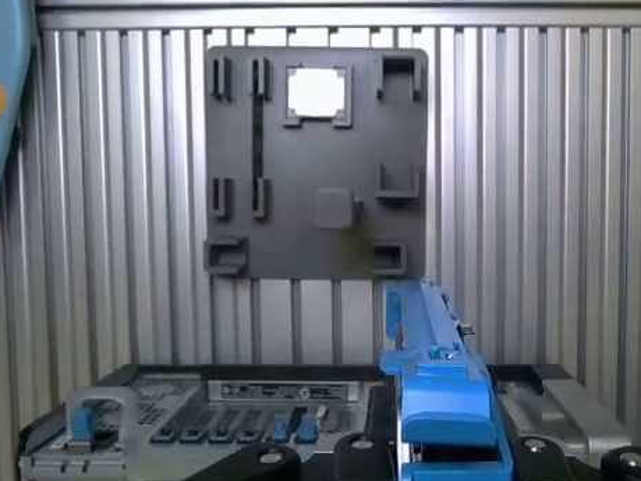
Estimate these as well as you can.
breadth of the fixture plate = 20.5 cm
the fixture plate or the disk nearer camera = the disk
